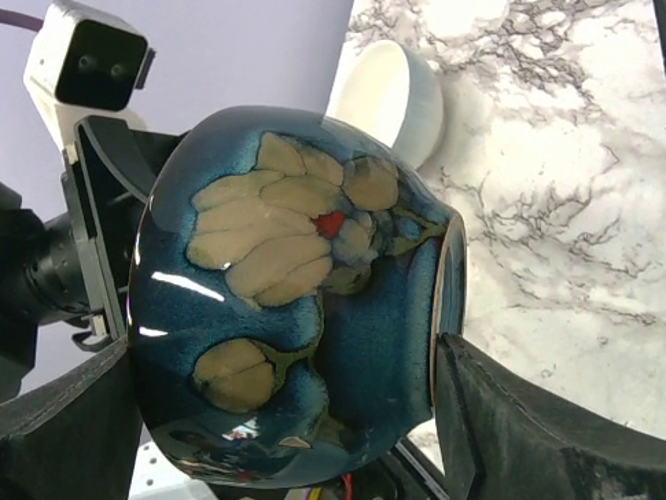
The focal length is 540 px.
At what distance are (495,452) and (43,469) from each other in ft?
0.243

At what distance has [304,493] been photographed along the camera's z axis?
1.895 ft

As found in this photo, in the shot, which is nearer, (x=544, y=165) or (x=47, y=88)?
(x=47, y=88)

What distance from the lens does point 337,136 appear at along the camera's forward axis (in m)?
0.138

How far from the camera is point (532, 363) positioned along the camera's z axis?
35.1cm

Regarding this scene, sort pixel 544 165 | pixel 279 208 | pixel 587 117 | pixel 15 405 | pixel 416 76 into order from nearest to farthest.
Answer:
pixel 15 405, pixel 279 208, pixel 587 117, pixel 544 165, pixel 416 76

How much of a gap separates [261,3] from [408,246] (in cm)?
60.2

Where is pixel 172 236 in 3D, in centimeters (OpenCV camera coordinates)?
(-3.6, -0.3, 12.0)

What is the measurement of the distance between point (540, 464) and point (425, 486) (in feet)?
1.268

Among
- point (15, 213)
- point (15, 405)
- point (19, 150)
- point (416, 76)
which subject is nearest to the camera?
point (15, 405)

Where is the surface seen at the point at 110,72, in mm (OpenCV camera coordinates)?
(-109, -87, 264)

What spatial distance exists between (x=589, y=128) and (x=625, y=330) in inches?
4.98

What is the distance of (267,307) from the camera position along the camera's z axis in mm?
116

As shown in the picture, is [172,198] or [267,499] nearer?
[172,198]

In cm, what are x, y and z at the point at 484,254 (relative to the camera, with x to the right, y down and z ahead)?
(11.2, 0.4, 40.2)

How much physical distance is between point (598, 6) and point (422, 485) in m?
0.365

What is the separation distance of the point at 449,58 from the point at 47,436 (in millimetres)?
457

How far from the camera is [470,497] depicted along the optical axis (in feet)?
0.351

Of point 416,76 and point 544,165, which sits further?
point 416,76

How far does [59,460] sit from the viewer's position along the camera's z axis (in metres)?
0.084

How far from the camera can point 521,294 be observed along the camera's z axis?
14.47 inches

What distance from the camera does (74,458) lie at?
0.089m

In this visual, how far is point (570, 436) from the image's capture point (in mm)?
77
